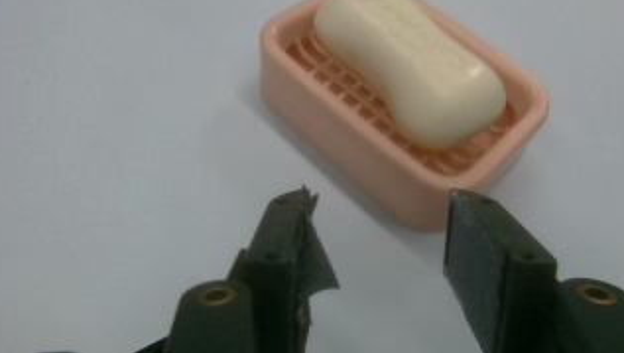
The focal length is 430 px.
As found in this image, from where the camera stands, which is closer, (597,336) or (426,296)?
(597,336)

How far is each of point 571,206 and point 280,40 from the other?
0.502 feet

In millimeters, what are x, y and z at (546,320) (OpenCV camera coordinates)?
(40, 25, 70)

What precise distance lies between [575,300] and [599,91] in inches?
8.13

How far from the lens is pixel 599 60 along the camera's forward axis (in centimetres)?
23.5

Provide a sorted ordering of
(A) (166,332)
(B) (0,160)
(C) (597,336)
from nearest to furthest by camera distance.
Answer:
(C) (597,336), (A) (166,332), (B) (0,160)

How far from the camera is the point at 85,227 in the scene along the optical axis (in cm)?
17.8

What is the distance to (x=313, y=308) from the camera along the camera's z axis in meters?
0.164

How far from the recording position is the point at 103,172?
191 millimetres

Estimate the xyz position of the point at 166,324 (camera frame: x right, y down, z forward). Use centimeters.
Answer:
(-5.4, 5.5, 15.9)

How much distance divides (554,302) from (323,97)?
0.421 ft

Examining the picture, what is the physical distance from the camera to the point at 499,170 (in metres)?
0.164

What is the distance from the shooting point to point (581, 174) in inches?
7.76

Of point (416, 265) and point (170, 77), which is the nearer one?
point (416, 265)

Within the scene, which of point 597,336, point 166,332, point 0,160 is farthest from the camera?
point 0,160

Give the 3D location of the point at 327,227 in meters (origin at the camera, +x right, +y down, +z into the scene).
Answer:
(0.007, 0.022, 0.180)

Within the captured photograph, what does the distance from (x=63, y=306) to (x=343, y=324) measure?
0.105 meters

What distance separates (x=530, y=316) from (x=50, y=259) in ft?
0.566

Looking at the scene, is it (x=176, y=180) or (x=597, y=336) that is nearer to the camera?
(x=597, y=336)

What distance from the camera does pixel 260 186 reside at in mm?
189

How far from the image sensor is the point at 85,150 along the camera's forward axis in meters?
0.197

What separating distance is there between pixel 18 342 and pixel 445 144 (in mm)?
173

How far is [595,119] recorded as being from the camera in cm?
21.4
